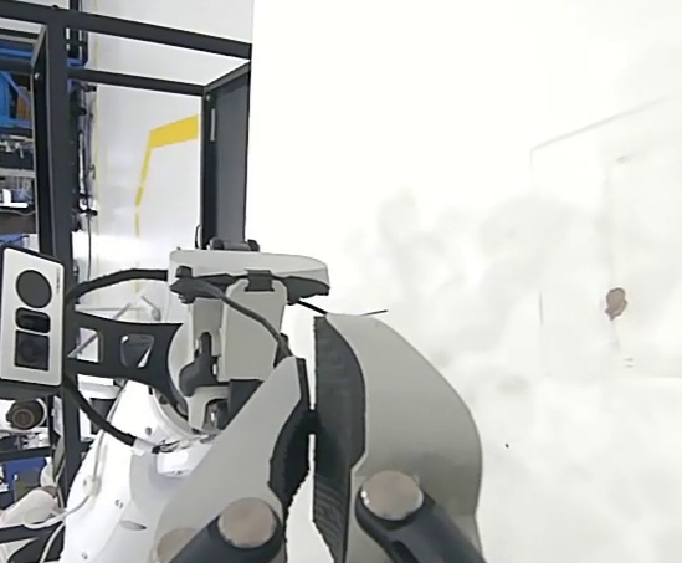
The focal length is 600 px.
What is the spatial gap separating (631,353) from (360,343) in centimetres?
19.3

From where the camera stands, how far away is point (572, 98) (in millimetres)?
281

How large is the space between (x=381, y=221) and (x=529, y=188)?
13.3 centimetres

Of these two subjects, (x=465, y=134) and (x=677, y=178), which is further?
(x=465, y=134)

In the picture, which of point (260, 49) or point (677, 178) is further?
point (260, 49)

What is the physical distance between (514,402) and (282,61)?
1.237ft

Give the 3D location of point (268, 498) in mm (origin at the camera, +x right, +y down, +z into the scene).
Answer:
(-11, 34, 87)

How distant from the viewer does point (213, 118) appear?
1.12m

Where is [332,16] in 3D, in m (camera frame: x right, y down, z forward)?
(-0.008, -0.199, 0.471)

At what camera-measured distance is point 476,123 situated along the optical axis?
336mm

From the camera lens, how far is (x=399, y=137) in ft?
1.31

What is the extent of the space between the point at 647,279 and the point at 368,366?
0.19 m

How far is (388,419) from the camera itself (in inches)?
3.61

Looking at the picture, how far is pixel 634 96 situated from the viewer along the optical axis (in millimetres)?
253

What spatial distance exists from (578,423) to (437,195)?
15.6 centimetres

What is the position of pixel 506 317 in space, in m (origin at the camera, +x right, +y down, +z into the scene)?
(0.087, 0.023, 0.317)

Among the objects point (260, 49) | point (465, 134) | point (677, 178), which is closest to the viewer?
point (677, 178)

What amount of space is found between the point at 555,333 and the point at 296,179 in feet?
0.99

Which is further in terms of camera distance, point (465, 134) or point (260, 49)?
point (260, 49)

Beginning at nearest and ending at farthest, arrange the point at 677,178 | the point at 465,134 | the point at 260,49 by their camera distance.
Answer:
the point at 677,178 < the point at 465,134 < the point at 260,49

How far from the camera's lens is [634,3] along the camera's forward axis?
0.25m

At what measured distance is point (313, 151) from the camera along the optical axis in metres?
0.50

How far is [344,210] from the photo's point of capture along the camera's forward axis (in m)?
0.46
